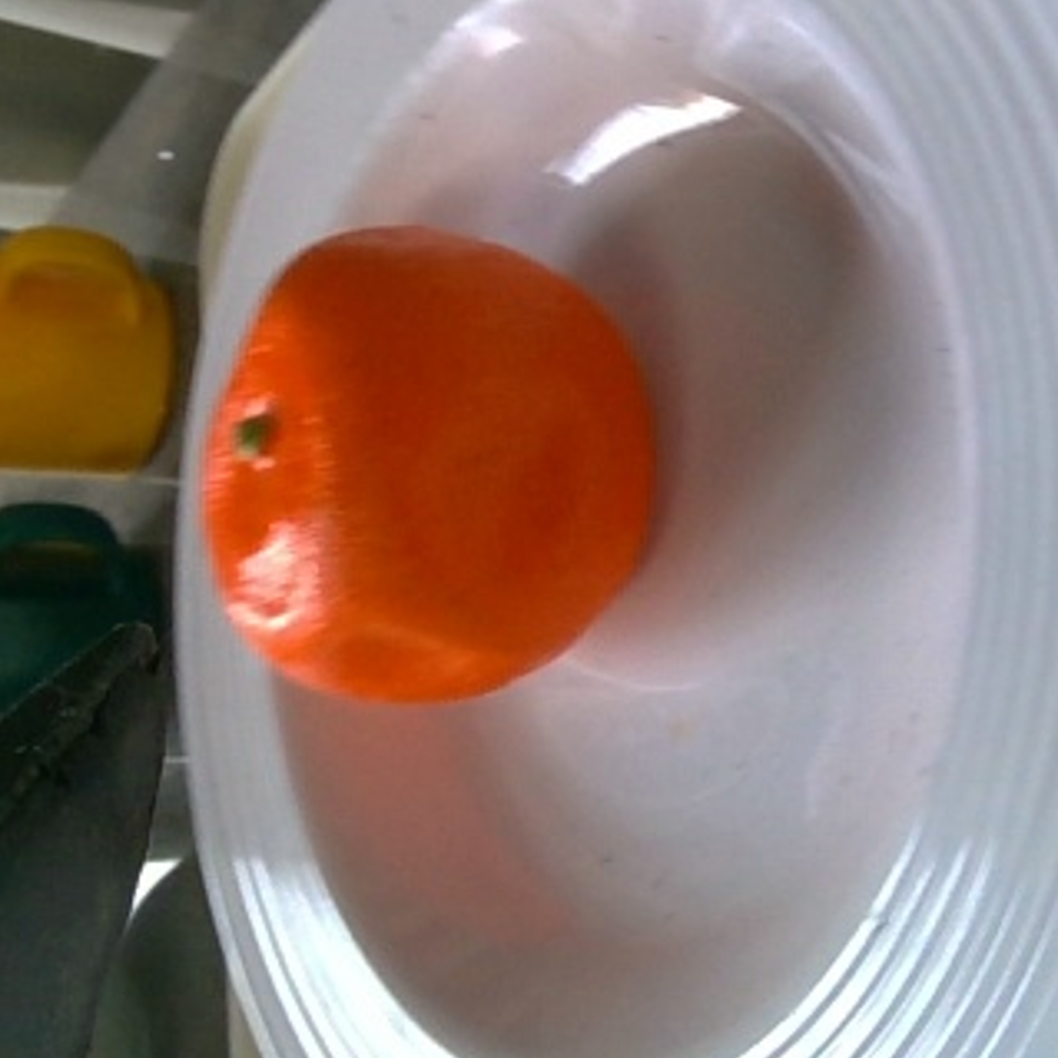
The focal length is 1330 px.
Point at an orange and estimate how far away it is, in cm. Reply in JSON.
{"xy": [429, 449], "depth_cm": 17.5}
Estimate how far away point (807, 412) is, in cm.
19.1
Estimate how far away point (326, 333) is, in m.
0.181
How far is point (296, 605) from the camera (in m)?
0.184
